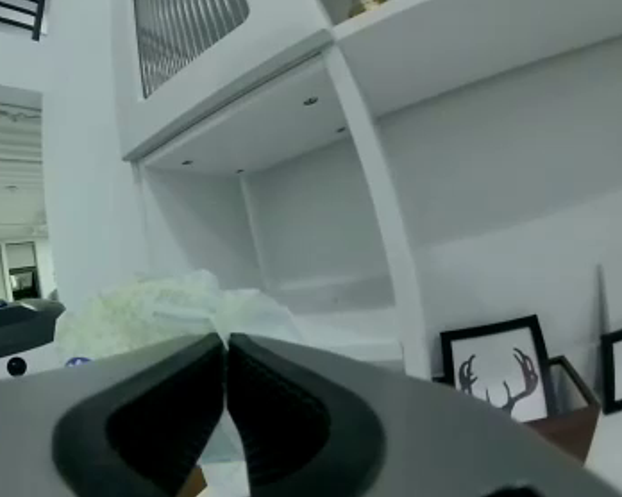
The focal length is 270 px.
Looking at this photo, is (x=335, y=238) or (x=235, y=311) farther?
(x=335, y=238)

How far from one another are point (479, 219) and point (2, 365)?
3.447ft

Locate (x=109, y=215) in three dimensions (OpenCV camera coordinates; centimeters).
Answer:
(-66.6, -9.6, 73.5)

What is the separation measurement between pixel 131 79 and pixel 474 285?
0.579m

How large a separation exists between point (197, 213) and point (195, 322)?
0.298m

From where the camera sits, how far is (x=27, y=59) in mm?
845

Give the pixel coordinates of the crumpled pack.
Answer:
(138, 304)

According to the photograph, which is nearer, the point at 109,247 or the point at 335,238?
the point at 335,238

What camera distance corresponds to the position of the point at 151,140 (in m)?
0.266

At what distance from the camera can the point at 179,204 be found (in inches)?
13.45

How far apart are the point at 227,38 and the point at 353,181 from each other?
0.941ft

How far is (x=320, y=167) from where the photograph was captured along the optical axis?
451 mm

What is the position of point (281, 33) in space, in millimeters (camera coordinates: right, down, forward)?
(-15, -183, 189)

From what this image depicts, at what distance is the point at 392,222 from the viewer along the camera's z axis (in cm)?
20.8

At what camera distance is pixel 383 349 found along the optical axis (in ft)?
0.734

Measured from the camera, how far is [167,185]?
323 millimetres

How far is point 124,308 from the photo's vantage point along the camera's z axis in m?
0.113

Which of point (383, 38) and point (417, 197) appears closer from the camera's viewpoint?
point (383, 38)
